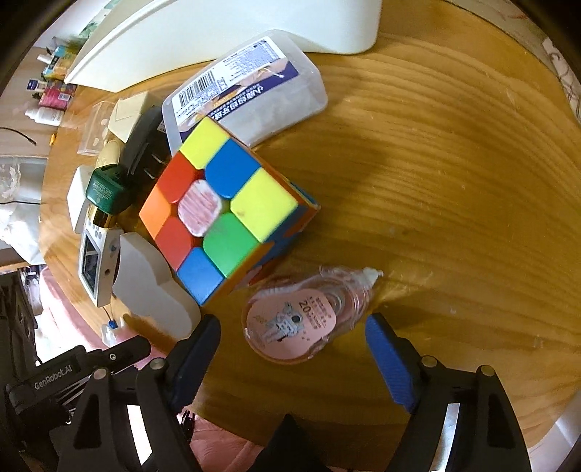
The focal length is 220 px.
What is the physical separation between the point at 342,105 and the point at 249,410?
8.80 inches

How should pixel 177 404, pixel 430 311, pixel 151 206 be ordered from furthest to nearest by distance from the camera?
pixel 430 311 → pixel 151 206 → pixel 177 404

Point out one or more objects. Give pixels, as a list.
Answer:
- multicoloured puzzle cube (225, 214)
- clear lidded plastic box (251, 94)

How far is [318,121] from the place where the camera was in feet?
0.353

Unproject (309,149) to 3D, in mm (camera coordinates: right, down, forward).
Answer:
(8, -58, 111)

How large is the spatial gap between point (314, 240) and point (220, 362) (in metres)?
0.112

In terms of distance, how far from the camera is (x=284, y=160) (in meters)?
0.115

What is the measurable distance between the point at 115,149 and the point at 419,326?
255 millimetres

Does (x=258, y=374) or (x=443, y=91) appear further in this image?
(x=258, y=374)

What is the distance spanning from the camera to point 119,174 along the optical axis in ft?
0.407

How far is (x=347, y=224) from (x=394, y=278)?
1.50 inches

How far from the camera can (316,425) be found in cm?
13.6

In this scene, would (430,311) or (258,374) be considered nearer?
(430,311)

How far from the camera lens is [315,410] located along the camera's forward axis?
0.134 m

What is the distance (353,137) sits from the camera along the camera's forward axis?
4.11 inches

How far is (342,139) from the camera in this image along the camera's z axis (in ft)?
0.349

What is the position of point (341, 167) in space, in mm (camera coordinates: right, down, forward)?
(25, -46, 109)

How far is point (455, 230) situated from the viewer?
0.321 ft
